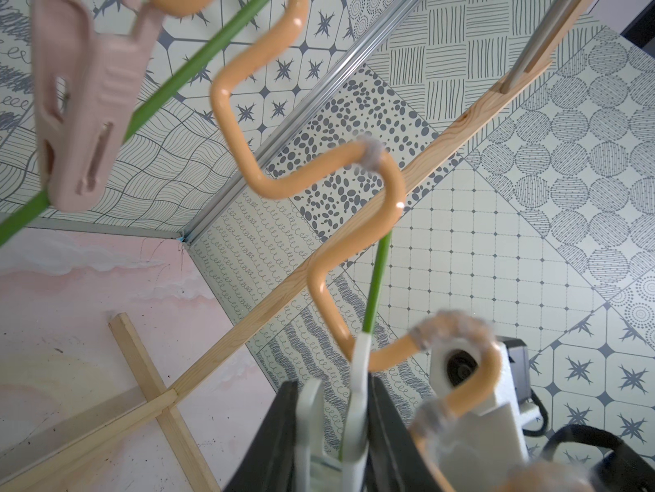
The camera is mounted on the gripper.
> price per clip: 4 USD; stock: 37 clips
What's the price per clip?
4 USD per clip
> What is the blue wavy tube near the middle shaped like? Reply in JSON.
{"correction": "The wavy tube is orange, not blue", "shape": "a zigzag with rounded bends"}
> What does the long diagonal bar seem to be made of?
It seems to be made of wood.
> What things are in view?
There are clothespins, a green line, a bent orange tube, wooden bars, a metal rail, patterned panels, a white device with a dark round lens, and dark gripper fingers.
